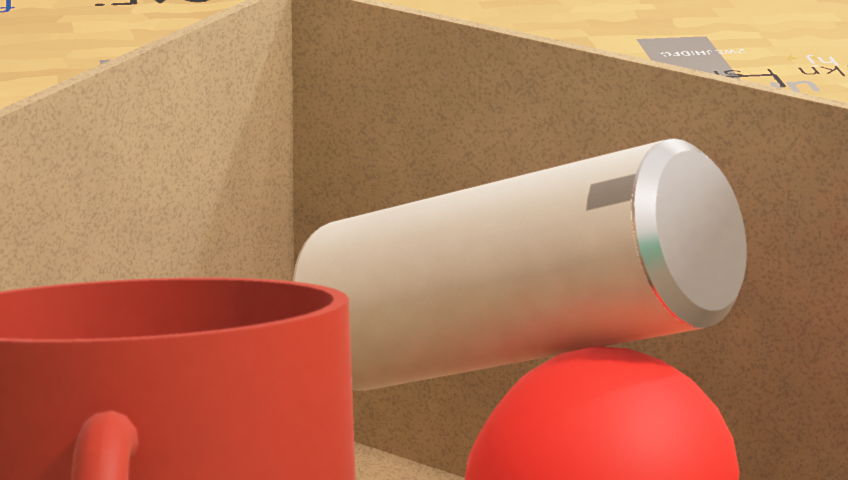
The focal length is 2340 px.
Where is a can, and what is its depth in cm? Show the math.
Location: (535, 265)
Edges: (501, 180), (544, 357)
Size in the image = √((544 - 501)² + (357 - 180)²) = 182 px
Actual size ≈ 5.2 cm
Depth = focal length × actual size / size in the image = 2340 × 5.2 / 182 = 66.9 cm
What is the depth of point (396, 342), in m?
0.686
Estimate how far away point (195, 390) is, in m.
0.441
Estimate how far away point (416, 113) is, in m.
0.778
